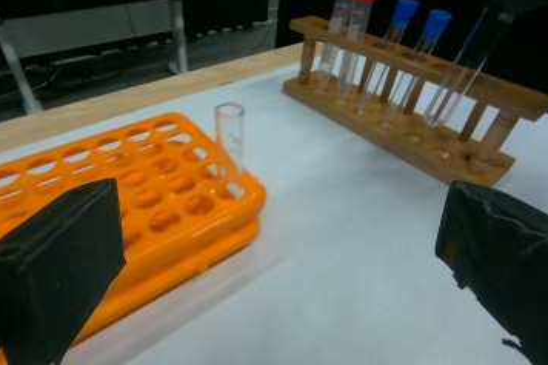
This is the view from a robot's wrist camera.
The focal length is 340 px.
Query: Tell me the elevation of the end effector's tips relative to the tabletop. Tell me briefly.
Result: The tool tip's height over the tabletop is 4.4 inches.
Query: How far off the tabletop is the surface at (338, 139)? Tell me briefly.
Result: Relative to the tabletop, the height of the surface at (338, 139) is 0.0 inches.
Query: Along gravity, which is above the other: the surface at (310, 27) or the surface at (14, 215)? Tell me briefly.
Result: The one that's higher is the surface at (310, 27).
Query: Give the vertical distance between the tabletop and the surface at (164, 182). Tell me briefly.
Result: Measured up from the tabletop, the surface at (164, 182) is at 1.9 inches.
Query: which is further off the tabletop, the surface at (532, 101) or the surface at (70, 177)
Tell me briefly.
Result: The one that's higher is the surface at (532, 101).
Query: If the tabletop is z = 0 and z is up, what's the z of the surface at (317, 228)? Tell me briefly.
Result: The surface at (317, 228) is 0.0 inches above the tabletop.
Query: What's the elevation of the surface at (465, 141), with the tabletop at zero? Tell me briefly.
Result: The surface at (465, 141) is 0.6 inches above the tabletop.
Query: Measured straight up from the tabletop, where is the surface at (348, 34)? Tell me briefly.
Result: Relative to the tabletop, the height of the surface at (348, 34) is 3.5 inches.
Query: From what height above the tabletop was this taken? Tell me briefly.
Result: The lens's height over the tabletop is 7.6 inches.
